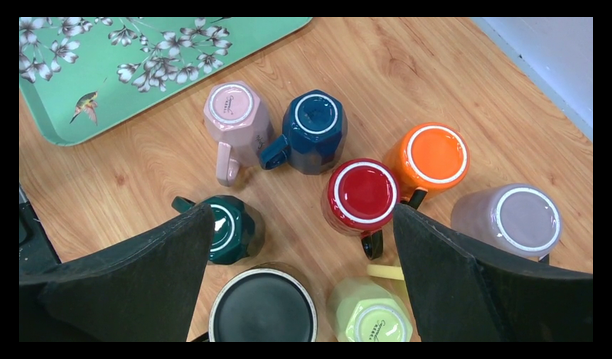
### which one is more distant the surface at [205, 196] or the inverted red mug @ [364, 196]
The surface at [205, 196]

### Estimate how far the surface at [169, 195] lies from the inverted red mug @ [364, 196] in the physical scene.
~26.6 cm

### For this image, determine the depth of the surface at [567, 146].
~44.7 cm

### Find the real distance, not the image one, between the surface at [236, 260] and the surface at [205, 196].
~13.7 cm

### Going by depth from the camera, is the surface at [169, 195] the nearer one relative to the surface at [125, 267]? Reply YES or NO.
NO

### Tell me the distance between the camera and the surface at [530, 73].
~47.1 cm

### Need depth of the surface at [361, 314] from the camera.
~28.7 cm

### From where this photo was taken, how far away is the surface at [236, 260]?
~31.8 cm

